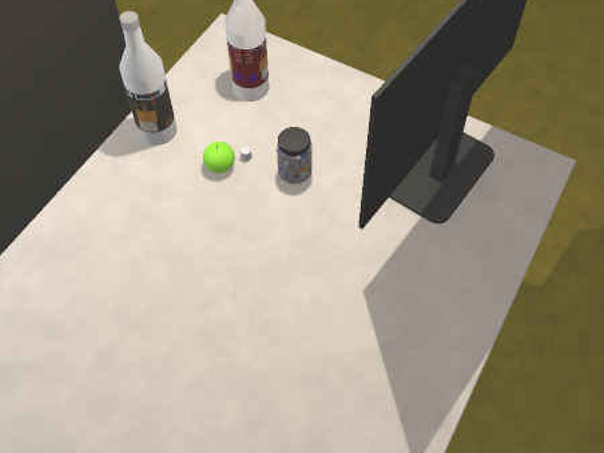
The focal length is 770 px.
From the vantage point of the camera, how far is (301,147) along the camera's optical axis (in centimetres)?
140.1

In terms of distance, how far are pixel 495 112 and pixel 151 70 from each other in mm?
1365

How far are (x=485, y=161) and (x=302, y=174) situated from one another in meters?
0.364

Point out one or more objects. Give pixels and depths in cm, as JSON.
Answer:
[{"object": "bottle", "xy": [146, 86], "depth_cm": 139.1}, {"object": "jar", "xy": [294, 155], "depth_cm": 140.5}, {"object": "monitor", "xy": [446, 92], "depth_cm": 127.8}]

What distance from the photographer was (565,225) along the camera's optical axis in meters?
2.192

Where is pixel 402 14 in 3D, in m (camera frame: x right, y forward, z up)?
(0.352, 2.654, 0.742)

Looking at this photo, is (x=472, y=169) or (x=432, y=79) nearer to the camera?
(x=432, y=79)

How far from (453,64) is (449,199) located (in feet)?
1.023

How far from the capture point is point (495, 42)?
136.9cm

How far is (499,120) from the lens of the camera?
2.398m

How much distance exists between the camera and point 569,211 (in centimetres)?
221.6

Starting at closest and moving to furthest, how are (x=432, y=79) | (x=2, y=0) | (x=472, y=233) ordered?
(x=432, y=79) → (x=472, y=233) → (x=2, y=0)

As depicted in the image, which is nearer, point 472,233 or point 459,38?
point 459,38

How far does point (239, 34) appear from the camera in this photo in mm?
1436

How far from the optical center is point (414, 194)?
145.8cm

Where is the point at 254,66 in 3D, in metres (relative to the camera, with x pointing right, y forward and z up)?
(-0.092, 1.510, 0.315)

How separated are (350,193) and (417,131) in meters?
0.257

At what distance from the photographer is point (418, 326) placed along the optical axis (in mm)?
1325
